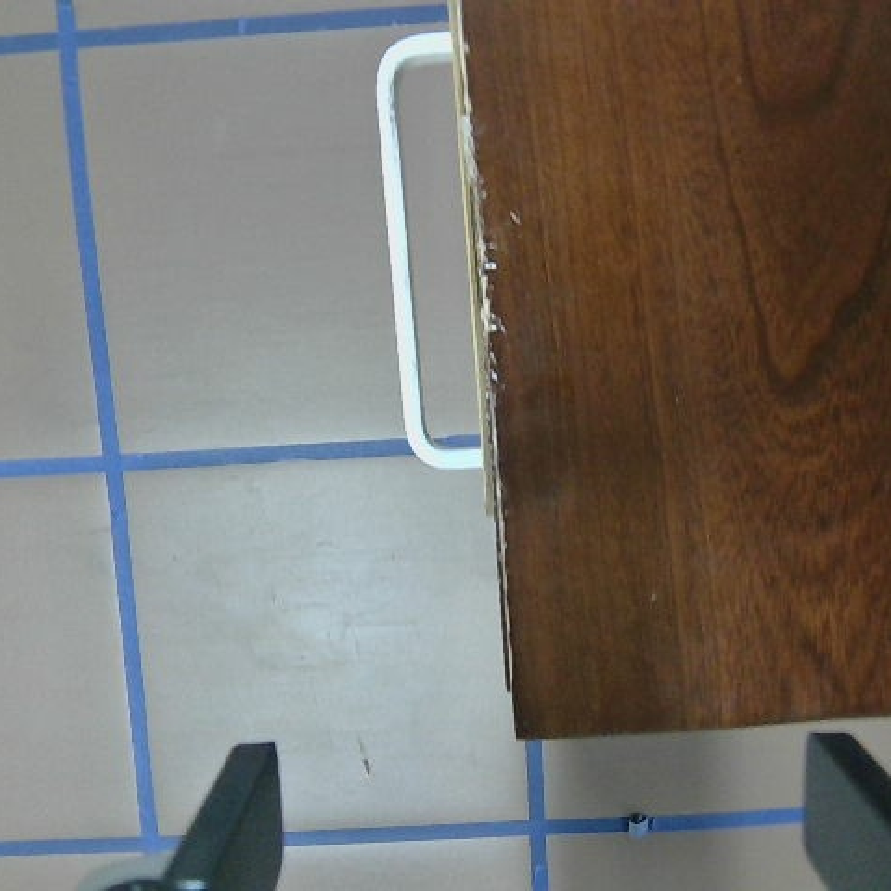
For the fingers to point straight at the cream-white loop handle, how much horizontal and vertical travel is needed? (Unit: inches) Answer in a sentence. To center the cream-white loop handle on the tool axis, the gripper moves 1.2 inches to the left and 7.5 inches up.
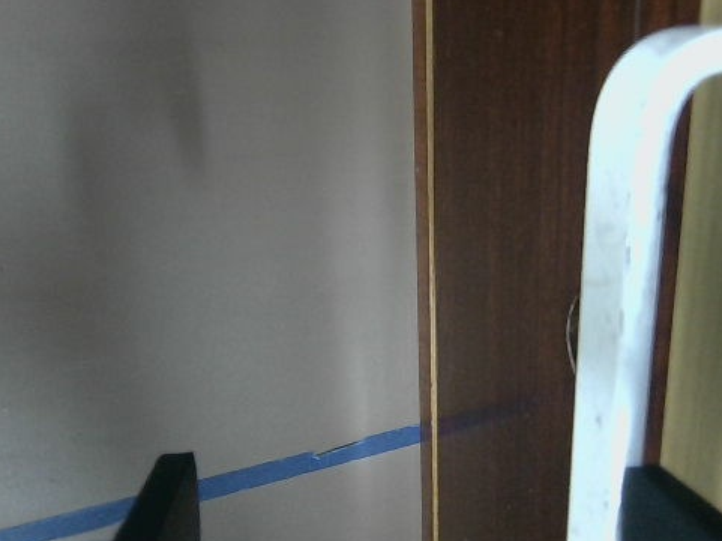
For the fingers to point straight at the cream-white loop handle, how much horizontal and vertical travel is needed? (Unit: inches) Answer in a sentence. To center the cream-white loop handle on the tool axis, the gripper moves 1.5 inches to the right and 3.3 inches up.
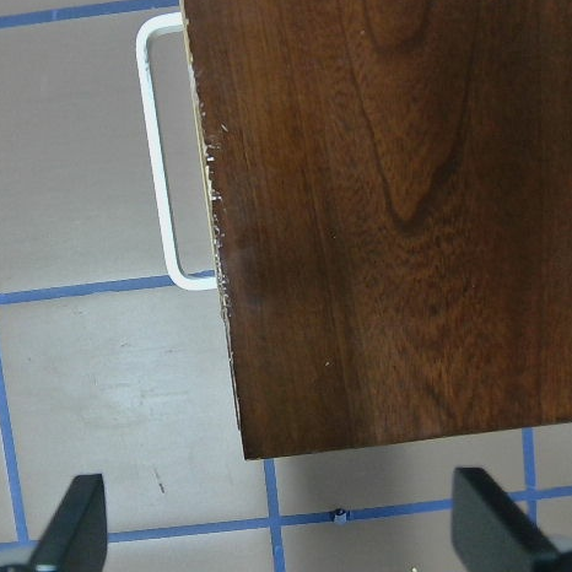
For the fingers to point straight at the cream-white loop handle, how much horizontal and vertical travel is needed? (Unit: inches) Answer in a sentence. To center the cream-white loop handle on the tool axis, the gripper moves 1.9 inches to the left and 7.4 inches up.
